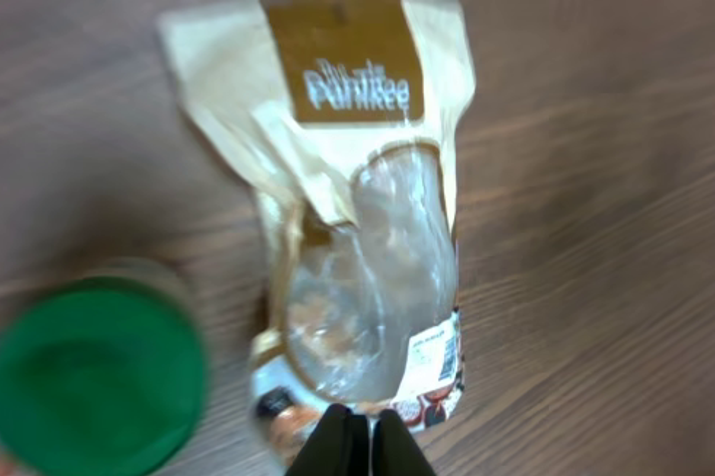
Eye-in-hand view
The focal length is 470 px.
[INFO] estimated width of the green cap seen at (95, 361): 6 cm
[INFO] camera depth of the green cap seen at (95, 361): 14 cm
